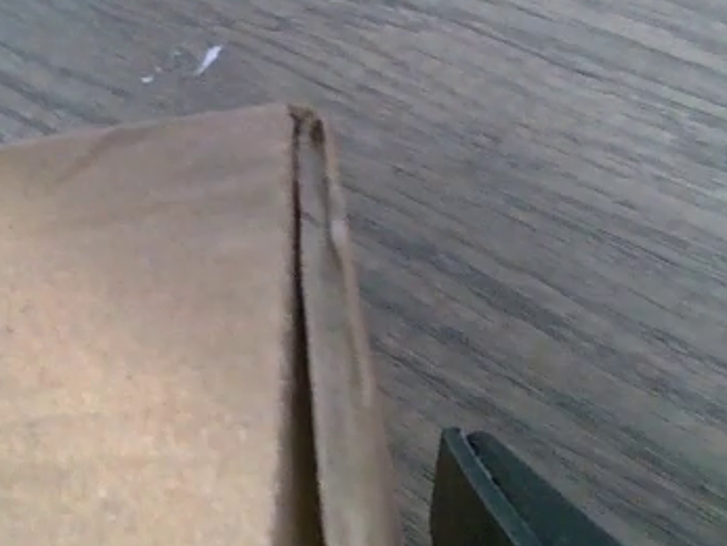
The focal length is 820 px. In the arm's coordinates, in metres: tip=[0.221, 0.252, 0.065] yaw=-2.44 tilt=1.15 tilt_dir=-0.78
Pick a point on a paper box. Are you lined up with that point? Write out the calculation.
Paper box: at (36, 391)
Where the gripper would land if lowered straight down: (268, 482)
Offset right in the picture ~ -0.012 m
Offset up in the picture ~ -0.006 m (measured parallel to the ground, though from here the point appears above the landing spot)
Picture right, in the arm's axes = (cos(yaw), sin(yaw)) = (cos(-2.44), sin(-2.44)) = (-0.764, -0.645)
Picture up, in the arm's axes = (-sin(yaw), cos(yaw)) = (0.645, -0.764)
Move = offset right * picture right + offset up * picture up = -0.012 * (-0.764, -0.645) + (-0.006) * (0.645, -0.764) = (0.005, 0.012) m
Goal = tip + move = (0.221, 0.252) + (0.005, 0.012) = (0.226, 0.264) m
Distance to move = sqrt(0.005**2 + 0.012**2) = 0.013 m
Lined up (within 0.02 m)? 0.013 < 0.02, so yes
